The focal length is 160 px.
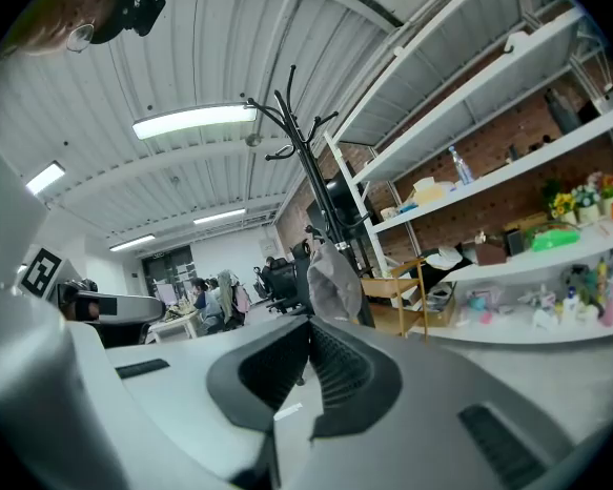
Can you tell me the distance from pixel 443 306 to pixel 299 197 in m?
3.164

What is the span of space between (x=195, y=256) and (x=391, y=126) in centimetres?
539.2

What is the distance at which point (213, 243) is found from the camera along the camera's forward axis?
14.746 ft

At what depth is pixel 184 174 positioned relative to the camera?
6.786 feet

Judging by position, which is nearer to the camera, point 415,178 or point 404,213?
point 404,213

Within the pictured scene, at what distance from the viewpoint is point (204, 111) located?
3.304 feet

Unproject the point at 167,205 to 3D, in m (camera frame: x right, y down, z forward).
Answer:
(-2.811, -0.779, 2.558)

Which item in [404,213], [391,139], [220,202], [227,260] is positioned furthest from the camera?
[227,260]

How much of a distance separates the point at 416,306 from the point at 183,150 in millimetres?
2976

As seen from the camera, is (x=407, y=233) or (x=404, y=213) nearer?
(x=404, y=213)

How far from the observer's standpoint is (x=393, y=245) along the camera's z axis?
5.547ft

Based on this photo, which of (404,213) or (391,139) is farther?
(391,139)

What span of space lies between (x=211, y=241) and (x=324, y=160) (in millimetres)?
4056

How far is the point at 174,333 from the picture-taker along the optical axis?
3.138 m

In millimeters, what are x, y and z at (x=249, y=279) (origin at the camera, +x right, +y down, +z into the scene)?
(-1735, 1051, 4657)

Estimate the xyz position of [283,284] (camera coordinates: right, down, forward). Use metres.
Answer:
(-0.406, 0.694, 2.731)

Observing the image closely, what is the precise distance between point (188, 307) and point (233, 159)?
2297 millimetres

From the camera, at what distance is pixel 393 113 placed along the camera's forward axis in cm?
97.4

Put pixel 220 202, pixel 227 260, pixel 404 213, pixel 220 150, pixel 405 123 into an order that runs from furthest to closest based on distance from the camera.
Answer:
1. pixel 227 260
2. pixel 220 202
3. pixel 220 150
4. pixel 405 123
5. pixel 404 213

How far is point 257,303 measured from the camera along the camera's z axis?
453.4 cm

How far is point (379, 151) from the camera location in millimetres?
1446

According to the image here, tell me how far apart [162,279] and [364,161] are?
19.344ft

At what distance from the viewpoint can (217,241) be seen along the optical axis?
4.535m
